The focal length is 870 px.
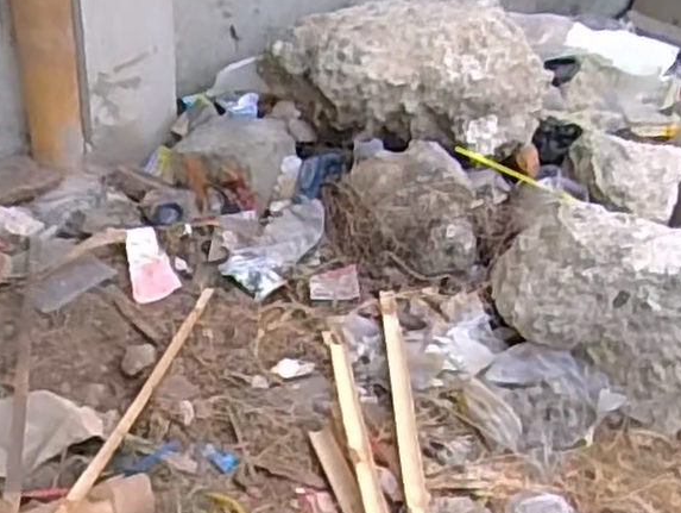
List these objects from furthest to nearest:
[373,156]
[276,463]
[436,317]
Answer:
[373,156]
[436,317]
[276,463]

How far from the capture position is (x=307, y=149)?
1491 millimetres

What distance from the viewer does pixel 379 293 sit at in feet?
4.17

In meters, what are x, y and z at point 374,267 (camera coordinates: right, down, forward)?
(0.051, 0.016, 1.305)

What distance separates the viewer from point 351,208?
1.35 m

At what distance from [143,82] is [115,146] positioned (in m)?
0.12

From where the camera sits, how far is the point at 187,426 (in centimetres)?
104.2

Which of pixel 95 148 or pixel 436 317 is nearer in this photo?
pixel 436 317

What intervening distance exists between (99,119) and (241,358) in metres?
0.54

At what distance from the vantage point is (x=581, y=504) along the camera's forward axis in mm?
1042

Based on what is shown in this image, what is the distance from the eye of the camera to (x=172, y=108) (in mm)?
1531

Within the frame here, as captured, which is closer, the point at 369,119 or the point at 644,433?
the point at 644,433

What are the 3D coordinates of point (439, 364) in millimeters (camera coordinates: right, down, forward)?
(133, 146, 1176)

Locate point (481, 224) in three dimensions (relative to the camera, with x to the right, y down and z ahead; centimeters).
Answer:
(21.5, -4.9, 133.4)

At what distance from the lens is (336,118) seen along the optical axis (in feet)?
4.60

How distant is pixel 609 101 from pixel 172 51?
2.688 feet

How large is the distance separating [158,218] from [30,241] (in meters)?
0.20

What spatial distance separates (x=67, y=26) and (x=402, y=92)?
0.53 m

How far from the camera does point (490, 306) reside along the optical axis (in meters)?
1.27

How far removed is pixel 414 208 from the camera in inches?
51.01

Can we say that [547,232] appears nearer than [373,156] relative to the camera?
Yes

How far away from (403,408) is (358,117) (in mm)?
522

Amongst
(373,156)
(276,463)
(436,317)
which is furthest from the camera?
(373,156)
